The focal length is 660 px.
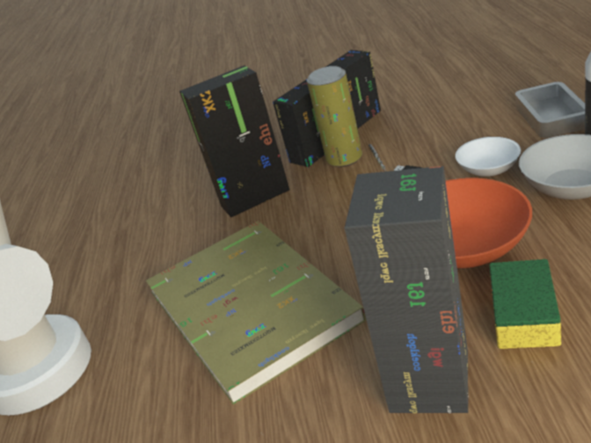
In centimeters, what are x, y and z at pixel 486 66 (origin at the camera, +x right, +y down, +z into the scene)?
(32.4, -26.3, 110.5)

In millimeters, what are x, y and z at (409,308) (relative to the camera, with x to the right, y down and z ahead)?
(86, 66, 493)

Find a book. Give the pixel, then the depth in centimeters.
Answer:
(253, 308), 69.9 centimeters

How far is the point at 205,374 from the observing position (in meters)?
0.67

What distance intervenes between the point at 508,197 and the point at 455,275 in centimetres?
24.6

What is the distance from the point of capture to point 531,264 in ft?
2.07

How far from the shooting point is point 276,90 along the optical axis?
1231mm

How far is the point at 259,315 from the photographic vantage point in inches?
27.11

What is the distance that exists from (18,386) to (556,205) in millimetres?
608

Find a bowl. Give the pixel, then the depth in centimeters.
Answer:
(573, 165), 79.5 centimeters

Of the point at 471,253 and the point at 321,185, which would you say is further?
the point at 321,185

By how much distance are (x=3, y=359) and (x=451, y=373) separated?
0.44 m

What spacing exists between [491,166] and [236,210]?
1.120 feet

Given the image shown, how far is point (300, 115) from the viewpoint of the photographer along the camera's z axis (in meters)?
0.92

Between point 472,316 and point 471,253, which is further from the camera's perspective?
point 471,253

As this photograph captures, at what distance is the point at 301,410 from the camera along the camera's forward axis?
597mm

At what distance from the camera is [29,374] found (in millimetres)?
676

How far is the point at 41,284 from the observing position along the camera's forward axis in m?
0.66
